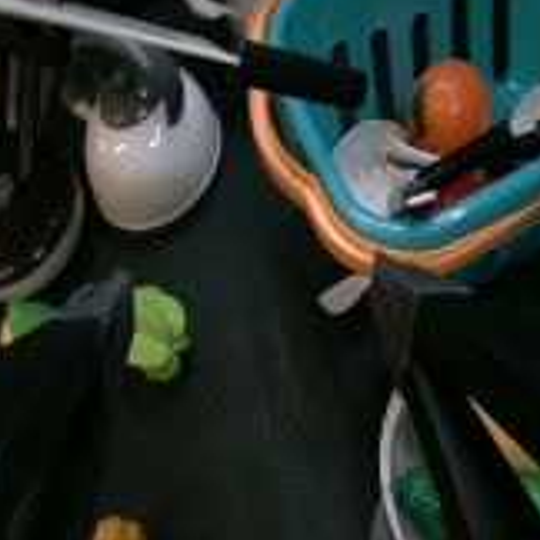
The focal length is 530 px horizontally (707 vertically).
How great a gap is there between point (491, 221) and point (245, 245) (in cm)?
20.0

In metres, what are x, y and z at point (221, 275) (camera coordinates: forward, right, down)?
(0.403, -0.038, 0.003)

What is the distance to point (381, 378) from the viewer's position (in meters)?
0.35

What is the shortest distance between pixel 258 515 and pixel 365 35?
24.9 cm

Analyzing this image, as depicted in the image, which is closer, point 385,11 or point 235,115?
point 385,11

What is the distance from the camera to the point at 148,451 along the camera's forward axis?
0.35 metres

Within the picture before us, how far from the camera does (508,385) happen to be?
9.1 cm

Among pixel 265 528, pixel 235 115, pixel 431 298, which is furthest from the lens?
pixel 235 115

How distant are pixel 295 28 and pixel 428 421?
256mm

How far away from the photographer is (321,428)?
0.34 m

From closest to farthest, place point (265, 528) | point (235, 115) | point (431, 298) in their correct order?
point (431, 298)
point (265, 528)
point (235, 115)

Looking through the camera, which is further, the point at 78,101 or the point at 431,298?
the point at 78,101

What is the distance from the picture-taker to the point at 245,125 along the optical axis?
466 millimetres

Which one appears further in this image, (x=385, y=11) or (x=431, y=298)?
(x=385, y=11)

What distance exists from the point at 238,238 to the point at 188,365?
0.09m

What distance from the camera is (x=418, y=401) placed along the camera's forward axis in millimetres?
126

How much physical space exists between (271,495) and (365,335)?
0.10 m

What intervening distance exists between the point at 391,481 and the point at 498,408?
20.2cm

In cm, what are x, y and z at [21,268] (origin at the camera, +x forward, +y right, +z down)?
(37.6, -18.5, -0.1)

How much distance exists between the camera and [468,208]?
0.815ft

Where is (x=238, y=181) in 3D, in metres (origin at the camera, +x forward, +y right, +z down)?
(0.439, -0.027, -0.056)

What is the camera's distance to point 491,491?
112 millimetres

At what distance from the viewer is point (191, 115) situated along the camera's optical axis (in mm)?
400
